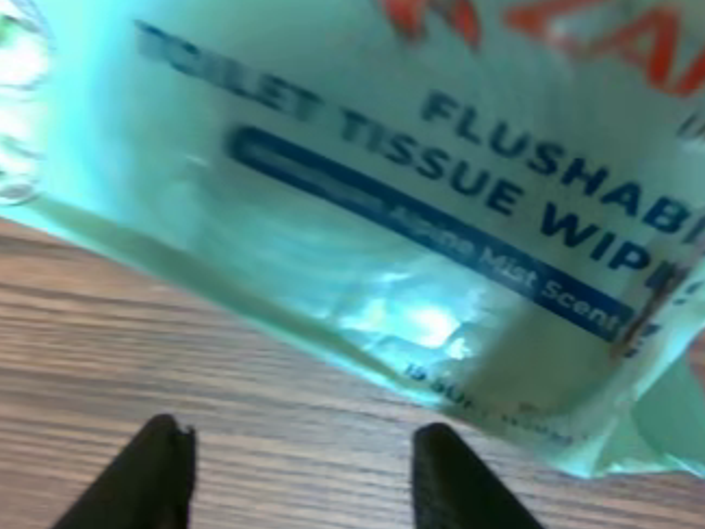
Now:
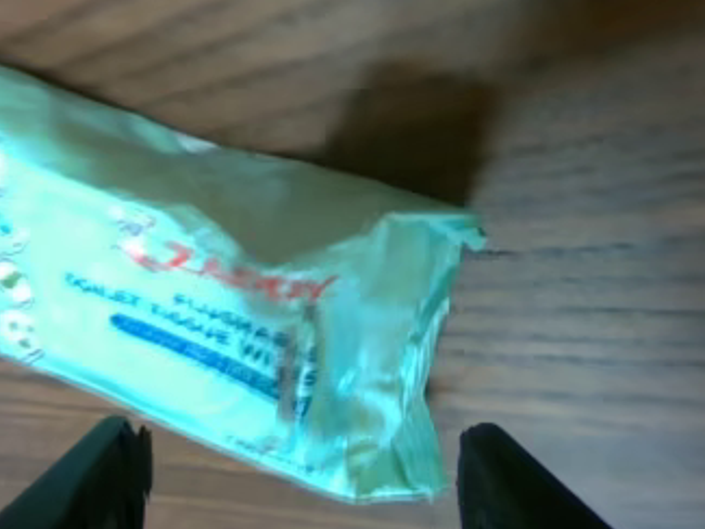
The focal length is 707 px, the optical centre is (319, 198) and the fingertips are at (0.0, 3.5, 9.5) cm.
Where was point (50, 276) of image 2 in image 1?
[104, 31]
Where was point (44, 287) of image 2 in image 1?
[81, 54]
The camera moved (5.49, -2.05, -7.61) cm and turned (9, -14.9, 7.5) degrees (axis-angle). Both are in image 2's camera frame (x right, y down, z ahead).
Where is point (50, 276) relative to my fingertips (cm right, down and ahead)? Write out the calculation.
Same point in image 1: (104, 31)
Lens distortion: small
With the camera's turn undone = (104, 31) rotated by (-9, 14.9, -7.5) degrees = (285, 166)
Disparity in x = 285 - 50 = 235 px
Pixels from centre = 285 - 319 = -34 px
Depth = (focal length × move right - pixels from centre × move ahead) / disparity = (707 × 5.49 - (-34) × (-7.61)) / 235 = (3881.43 - 258.74) / 235 = 3622.69 / 235 = 15.4 cm
Right of the camera = (x - centre x) × depth / focal length = (50 - 319) × 15.4 / 707 = -5.9 cm
Down from the camera = (y - centre y) × depth / focal length = (276 - 198) × 15.4 / 707 = 1.7 cm
From the fingertips = (right, down, depth) - fingertips = (-5.9, 1.7, 15.4) - (0.0, 3.5, 9.5) = (-5.9, -1.8, 5.9) cm
Would the fingertips close on that exact spot? no
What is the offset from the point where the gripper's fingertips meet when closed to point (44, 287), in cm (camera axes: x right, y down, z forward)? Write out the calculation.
Same point in image 1: (81, 54)
Lens distortion: small
With the camera's turn undone = (81, 54) rotated by (-9, 14.9, -7.5) degrees = (267, 190)
Disparity in x = 267 - 44 = 223 px
Pixels from centre = 267 - 319 = -52 px
Depth = (focal length × move right - pixels from centre × move ahead) / disparity = (707 × 5.49 - (-52) × (-7.61)) / 223 = (3881.43 - 395.72) / 223 = 3485.71 / 223 = 15.6 cm
Right of the camera = (x - centre x) × depth / focal length = (44 - 319) × 15.6 / 707 = -6.1 cm
Down from the camera = (y - centre y) × depth / focal length = (287 - 198) × 15.6 / 707 = 2.0 cm
From the fingertips = (right, down, depth) - fingertips = (-6.1, 2.0, 15.6) - (0.0, 3.5, 9.5) = (-6.1, -1.5, 6.1) cm
Would the fingertips close on that exact spot? no
